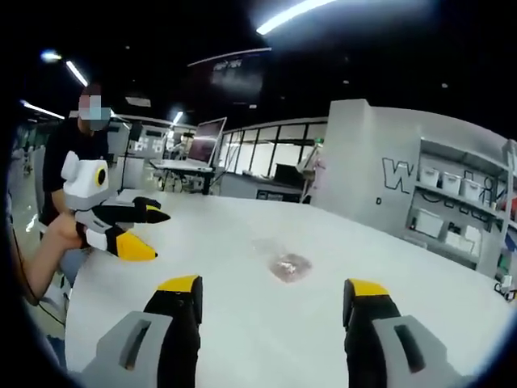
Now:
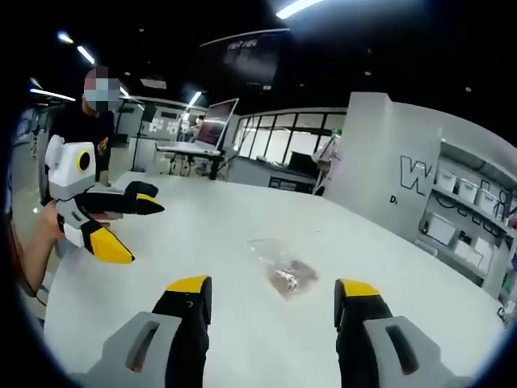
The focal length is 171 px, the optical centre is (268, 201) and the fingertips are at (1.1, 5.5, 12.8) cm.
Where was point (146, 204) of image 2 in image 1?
[155, 214]
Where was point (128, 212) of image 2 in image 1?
[138, 222]
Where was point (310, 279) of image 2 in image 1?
[308, 276]
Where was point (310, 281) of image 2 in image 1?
[308, 278]
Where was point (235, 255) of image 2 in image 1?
[233, 257]
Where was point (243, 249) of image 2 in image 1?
[241, 252]
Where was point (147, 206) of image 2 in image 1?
[155, 216]
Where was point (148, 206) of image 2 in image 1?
[156, 216]
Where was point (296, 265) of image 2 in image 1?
[293, 265]
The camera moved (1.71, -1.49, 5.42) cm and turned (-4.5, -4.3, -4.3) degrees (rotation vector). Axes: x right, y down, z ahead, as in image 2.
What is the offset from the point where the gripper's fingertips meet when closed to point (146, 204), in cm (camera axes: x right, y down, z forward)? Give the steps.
In image 1: (155, 214)
Lens distortion: too large to triangulate
Estimated depth ≈ 20.5 cm
Right of the camera ≈ -17.9 cm
Down from the camera ≈ 0.4 cm
From the fingertips = (right, down, depth) - fingertips = (-17.9, 0.4, 20.5) - (1.1, 5.5, 12.8) = (-19.0, -5.1, 7.7) cm
Between the fingers? no
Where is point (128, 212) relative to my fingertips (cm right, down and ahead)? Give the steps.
In image 1: (138, 222)
Lens distortion: too large to triangulate
Estimated depth ≈ 19.0 cm
Right of the camera ≈ -20.8 cm
Down from the camera ≈ 1.7 cm
From the fingertips = (right, down, depth) - fingertips = (-20.8, 1.7, 19.0) - (1.1, 5.5, 12.8) = (-21.9, -3.8, 6.2) cm
Between the fingers? no
